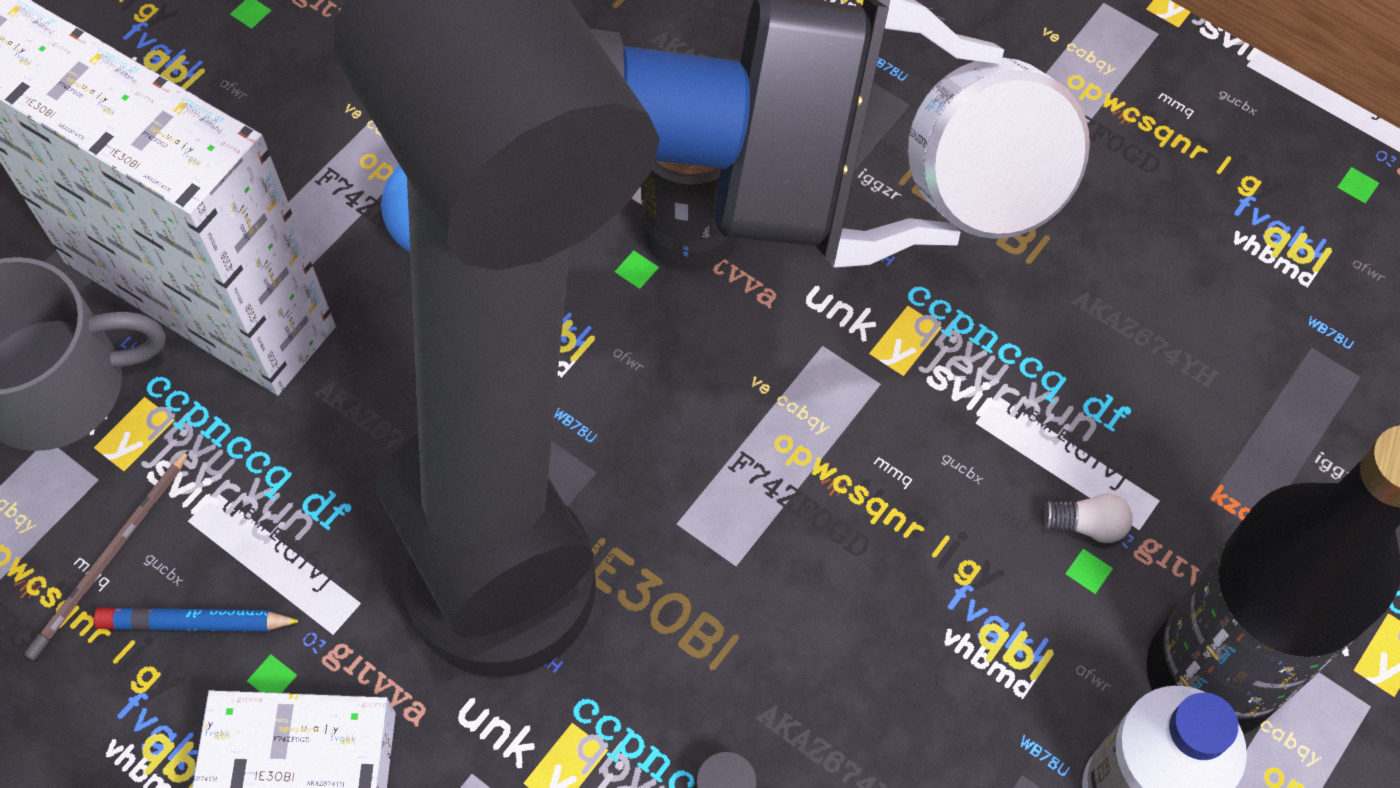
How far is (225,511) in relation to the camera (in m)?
1.029

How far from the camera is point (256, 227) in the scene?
937 mm

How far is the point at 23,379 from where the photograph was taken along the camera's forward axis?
106.1 centimetres

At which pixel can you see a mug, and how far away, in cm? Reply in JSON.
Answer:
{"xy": [41, 343], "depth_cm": 107.2}

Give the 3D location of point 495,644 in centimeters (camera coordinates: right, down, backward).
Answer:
(-11.3, 13.8, -95.7)

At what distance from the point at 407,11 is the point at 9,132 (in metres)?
0.450

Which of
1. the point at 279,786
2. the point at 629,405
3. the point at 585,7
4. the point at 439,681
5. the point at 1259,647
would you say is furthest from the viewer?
the point at 585,7

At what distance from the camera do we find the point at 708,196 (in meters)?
1.021

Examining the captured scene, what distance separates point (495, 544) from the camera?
0.868 metres

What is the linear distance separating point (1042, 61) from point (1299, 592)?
49.6 centimetres

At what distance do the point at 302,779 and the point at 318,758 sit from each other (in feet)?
0.044

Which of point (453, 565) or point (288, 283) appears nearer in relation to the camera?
point (453, 565)

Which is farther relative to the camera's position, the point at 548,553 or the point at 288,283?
the point at 288,283

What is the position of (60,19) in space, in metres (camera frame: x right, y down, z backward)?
(-0.341, -0.200, -0.925)

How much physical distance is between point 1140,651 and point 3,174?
776 millimetres

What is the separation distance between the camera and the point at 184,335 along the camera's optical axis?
3.525 ft

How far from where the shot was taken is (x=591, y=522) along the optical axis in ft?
3.369

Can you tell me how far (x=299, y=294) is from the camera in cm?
101.9

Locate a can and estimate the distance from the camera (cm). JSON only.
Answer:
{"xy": [998, 148], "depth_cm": 84.3}
